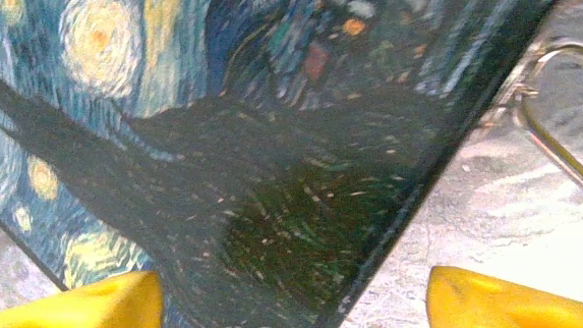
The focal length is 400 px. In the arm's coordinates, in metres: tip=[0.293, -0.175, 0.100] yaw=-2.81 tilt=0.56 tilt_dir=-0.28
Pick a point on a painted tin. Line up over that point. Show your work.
Painted tin: at (210, 49)
Going straight down, the gripper lands at: (291, 291)
Gap right in the image ≈ -0.018 m
Gap up in the image ≈ 0.055 m
Image right, in the arm's axes = (cos(yaw), sin(yaw)) = (cos(-2.81), sin(-2.81)) = (-0.946, -0.326)
Image up, in the arm's axes = (-sin(yaw), cos(yaw)) = (0.326, -0.946)
Move = gap right × image right + gap up × image up = -0.018 × (-0.946, -0.326) + 0.055 × (0.326, -0.946) = (0.035, -0.046) m
Goal = tip + move = (0.293, -0.175) + (0.035, -0.046) = (0.328, -0.221) m
Distance to move = √(0.035² + (-0.046)²) = 0.058 m
Lined up already (within 0.02 m)? 0.058 ≥ 0.02, so no
